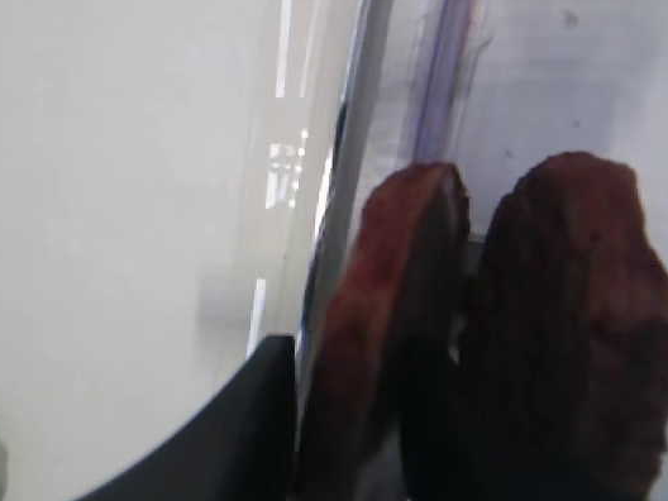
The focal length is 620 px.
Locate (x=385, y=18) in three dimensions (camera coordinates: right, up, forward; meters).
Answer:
(0.015, 0.066, 0.176)

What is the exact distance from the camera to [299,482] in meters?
0.107

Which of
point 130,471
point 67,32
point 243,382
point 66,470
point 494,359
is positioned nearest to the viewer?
point 130,471

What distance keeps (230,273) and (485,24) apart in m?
0.104

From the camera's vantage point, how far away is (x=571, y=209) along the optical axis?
0.116 metres

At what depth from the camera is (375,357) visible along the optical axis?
0.336 ft

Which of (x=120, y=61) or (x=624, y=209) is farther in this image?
(x=120, y=61)

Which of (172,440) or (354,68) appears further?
(354,68)

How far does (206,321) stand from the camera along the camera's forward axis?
7.56 inches

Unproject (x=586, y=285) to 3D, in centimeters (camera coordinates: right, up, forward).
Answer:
(4.2, -0.6, 10.2)

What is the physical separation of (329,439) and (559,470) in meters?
0.041

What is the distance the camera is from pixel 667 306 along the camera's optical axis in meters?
0.097

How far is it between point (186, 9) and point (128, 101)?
0.031 m

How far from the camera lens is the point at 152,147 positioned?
182 millimetres

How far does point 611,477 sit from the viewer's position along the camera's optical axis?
0.320ft

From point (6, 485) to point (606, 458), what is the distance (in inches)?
7.35

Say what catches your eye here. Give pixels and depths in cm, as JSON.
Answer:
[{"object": "tray", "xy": [286, 175], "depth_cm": 18.3}]

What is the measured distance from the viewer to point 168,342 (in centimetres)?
19.3
